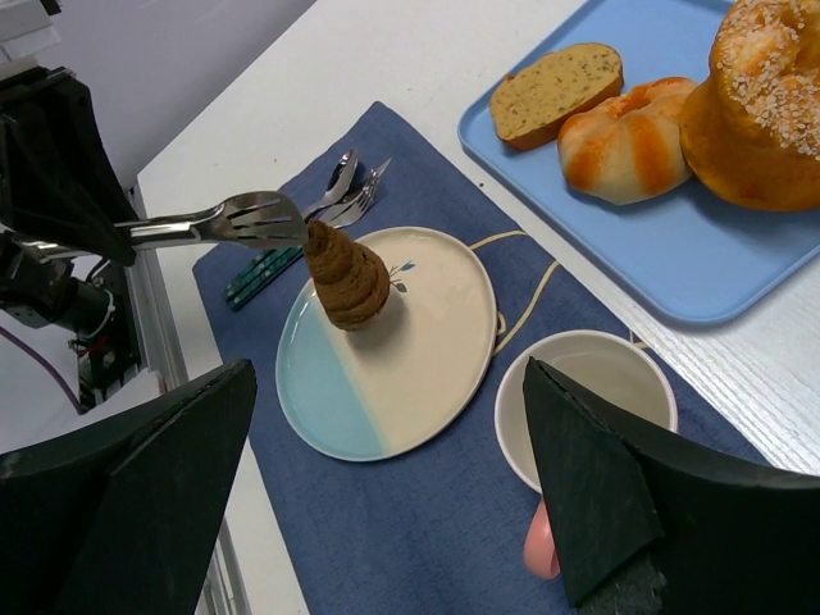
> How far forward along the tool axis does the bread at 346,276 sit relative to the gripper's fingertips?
174 millimeters
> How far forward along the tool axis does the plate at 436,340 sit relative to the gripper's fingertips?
154 millimeters
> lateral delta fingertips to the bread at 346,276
Left by 42 millimeters
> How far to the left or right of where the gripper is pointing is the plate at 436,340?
Right by 26 millimeters
